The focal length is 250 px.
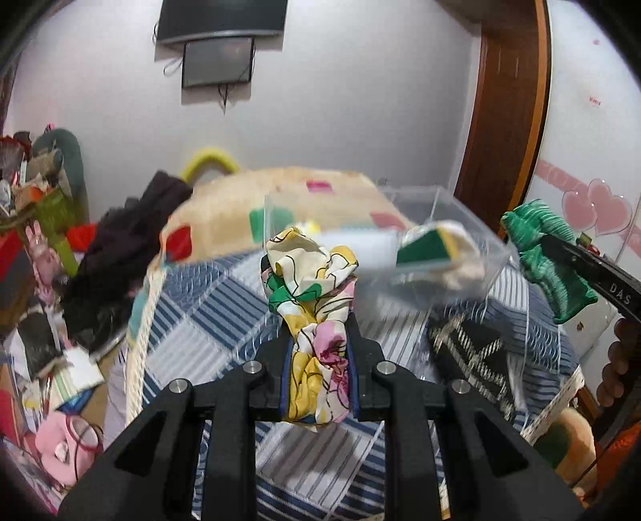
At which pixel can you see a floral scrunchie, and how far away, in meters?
(316, 304), 0.109 meters

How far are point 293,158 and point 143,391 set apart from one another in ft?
5.09

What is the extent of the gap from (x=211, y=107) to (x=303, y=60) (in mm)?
617

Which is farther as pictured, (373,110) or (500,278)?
(373,110)

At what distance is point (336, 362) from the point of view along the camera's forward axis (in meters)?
0.09

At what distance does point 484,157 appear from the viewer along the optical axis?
1649 mm

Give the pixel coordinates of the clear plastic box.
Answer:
(473, 232)

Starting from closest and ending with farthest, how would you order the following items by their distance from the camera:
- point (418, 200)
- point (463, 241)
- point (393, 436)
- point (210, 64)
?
point (393, 436) → point (463, 241) → point (418, 200) → point (210, 64)

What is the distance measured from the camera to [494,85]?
1.29 meters

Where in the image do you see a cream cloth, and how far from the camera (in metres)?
[460, 273], 0.217 metres

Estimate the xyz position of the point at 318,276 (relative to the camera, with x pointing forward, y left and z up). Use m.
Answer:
(0.114, 0.001, -0.008)

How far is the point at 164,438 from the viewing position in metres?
0.04

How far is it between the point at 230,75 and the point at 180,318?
4.418 feet

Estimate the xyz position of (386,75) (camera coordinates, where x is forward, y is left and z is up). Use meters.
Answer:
(1.326, -0.452, 1.277)

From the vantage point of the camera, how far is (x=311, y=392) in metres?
0.08

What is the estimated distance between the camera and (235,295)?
0.26 meters

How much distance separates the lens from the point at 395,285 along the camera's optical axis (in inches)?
8.13

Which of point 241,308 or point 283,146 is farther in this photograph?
point 283,146

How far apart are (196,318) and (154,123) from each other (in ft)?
4.67

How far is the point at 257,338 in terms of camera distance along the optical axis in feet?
0.73
